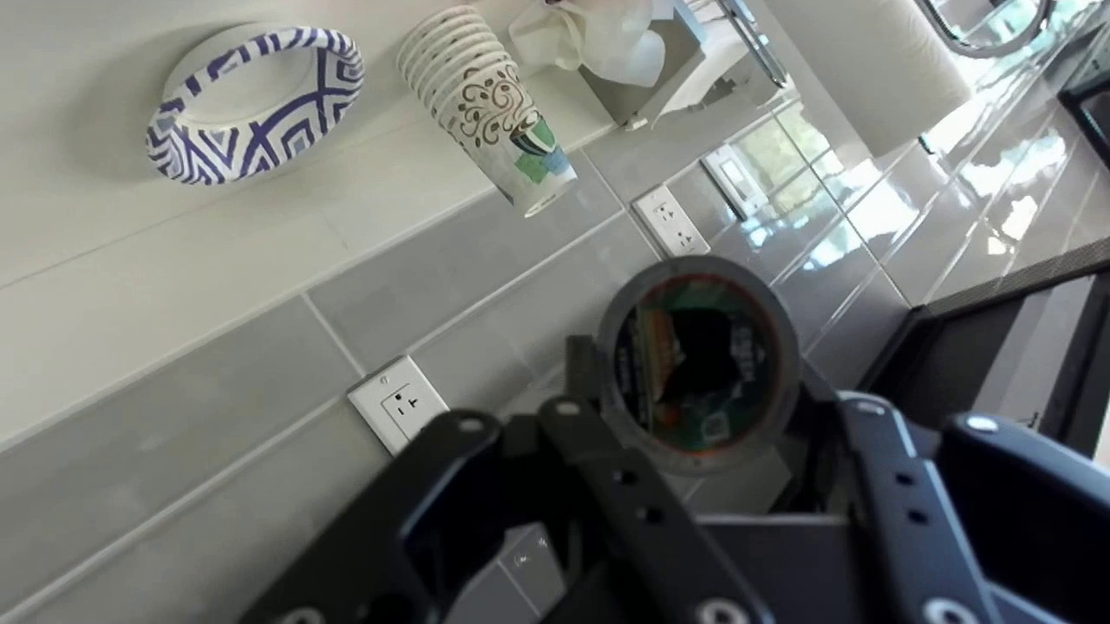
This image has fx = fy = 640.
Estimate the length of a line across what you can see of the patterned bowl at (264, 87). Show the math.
Physical span ≈ 13.8 cm
Edges: (148, 150), (355, 46)
Span in pixels = √((355 − 148)² + (150 − 46)²) = 232 px
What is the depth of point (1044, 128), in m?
1.38
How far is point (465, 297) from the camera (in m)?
0.61
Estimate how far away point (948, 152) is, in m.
1.15
